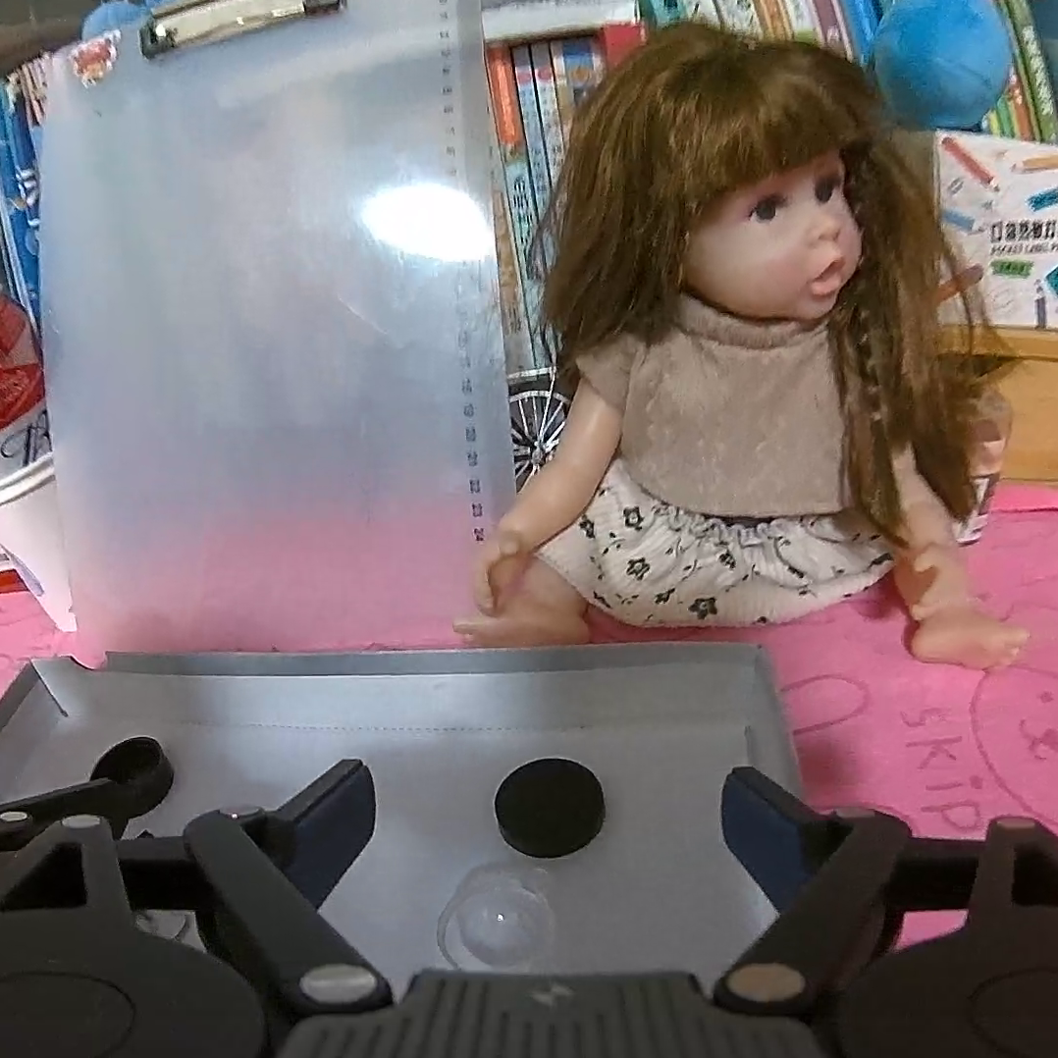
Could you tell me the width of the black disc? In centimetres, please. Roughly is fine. 3 centimeters.
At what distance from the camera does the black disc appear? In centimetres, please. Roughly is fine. 22 centimeters.
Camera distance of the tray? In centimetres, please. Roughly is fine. 24 centimeters.
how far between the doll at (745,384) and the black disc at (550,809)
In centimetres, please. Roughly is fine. 16 centimeters.
